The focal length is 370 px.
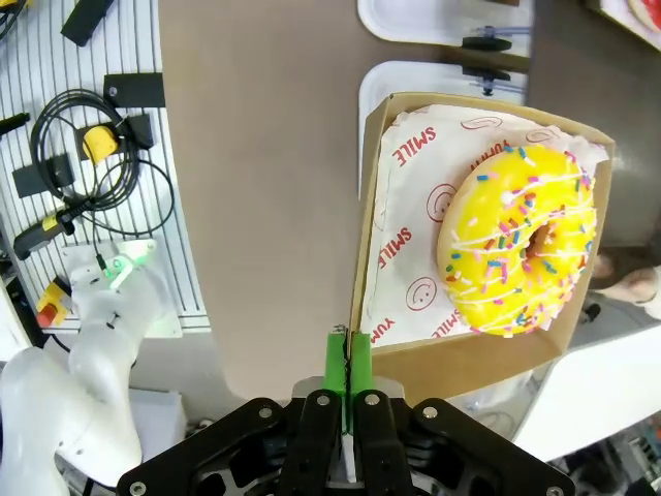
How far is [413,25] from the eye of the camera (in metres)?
0.377

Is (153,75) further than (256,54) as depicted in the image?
Yes

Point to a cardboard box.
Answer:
(413, 311)

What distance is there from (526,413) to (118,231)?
1.071 meters

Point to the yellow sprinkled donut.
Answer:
[516, 238]

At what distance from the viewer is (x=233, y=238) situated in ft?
1.690

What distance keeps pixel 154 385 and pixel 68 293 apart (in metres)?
1.513

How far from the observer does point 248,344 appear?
612 mm

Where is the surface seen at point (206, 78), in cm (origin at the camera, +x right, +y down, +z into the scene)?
(-15.4, -21.8, 40.7)

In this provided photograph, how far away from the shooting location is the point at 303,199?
49.7cm

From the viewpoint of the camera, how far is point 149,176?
598mm

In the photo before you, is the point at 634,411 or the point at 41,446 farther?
the point at 634,411

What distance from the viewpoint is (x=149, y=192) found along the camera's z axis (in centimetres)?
61.4

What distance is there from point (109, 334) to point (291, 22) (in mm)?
529

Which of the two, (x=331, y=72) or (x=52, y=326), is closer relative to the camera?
(x=331, y=72)

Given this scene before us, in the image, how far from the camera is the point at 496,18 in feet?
1.228

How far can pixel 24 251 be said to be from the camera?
1.942 feet

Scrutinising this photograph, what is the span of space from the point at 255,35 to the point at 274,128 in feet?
0.397

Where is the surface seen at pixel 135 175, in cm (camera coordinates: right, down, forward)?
(-34.1, -14.1, 58.4)
